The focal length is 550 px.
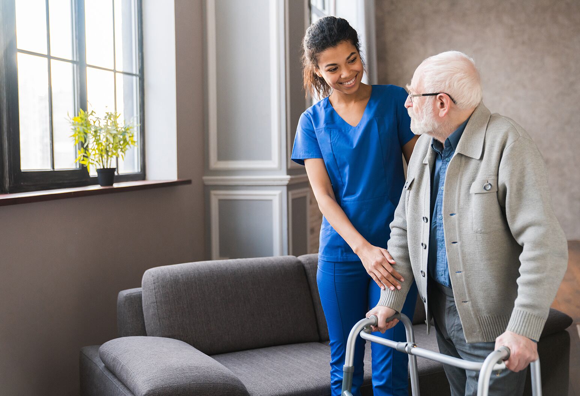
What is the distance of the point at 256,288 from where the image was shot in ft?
8.23

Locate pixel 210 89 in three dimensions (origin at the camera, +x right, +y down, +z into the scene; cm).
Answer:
(-52, -70, 359)

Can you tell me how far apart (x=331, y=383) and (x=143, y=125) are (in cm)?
208

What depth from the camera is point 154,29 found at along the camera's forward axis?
328 cm

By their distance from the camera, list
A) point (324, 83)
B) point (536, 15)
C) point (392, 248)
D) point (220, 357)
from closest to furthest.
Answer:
1. point (392, 248)
2. point (324, 83)
3. point (220, 357)
4. point (536, 15)

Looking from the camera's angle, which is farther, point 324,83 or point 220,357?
point 220,357

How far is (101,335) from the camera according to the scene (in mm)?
2711

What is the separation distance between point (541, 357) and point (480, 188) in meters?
1.69

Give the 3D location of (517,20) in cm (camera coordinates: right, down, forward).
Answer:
(287, -224, 696)

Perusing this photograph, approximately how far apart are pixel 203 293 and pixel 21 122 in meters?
1.09

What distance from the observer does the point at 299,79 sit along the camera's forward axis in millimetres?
3727

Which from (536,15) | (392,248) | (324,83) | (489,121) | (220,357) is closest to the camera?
(489,121)

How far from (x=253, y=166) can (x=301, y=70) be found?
749mm

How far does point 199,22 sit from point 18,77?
143 cm

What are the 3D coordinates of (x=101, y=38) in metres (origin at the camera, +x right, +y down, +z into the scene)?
(-1.02, -0.86, 2.98)

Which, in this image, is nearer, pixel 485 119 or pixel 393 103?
pixel 485 119

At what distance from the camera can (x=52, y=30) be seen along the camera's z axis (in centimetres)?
262

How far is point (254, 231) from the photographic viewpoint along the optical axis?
359 cm

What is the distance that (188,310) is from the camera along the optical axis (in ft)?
7.68

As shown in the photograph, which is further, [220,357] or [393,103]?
[220,357]

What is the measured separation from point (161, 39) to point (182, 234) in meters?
1.18

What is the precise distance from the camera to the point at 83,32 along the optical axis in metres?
2.80

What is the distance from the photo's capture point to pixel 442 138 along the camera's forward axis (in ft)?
4.46
